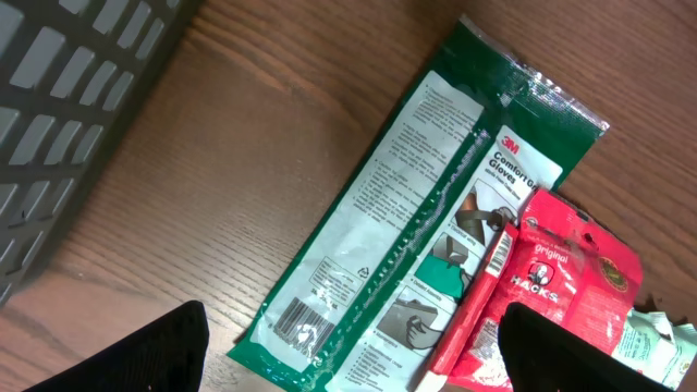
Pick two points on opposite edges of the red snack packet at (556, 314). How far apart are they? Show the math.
Real size ~ 9.5 cm
Opposite edges: (497, 287), (617, 342)
Apparent size = sqrt((617 - 497)**2 + (342 - 287)**2) = 132 px
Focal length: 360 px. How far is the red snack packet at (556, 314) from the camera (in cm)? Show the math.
Depth = focal length * real size / apparent size = 360 * 9.5 / 132 = 25.9 cm
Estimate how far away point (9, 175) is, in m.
0.160
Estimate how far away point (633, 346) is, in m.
0.268
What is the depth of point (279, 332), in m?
0.258
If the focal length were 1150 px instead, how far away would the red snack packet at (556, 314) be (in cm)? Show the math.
Depth = focal length * real size / apparent size = 1150 * 9.5 / 132 = 82.8 cm
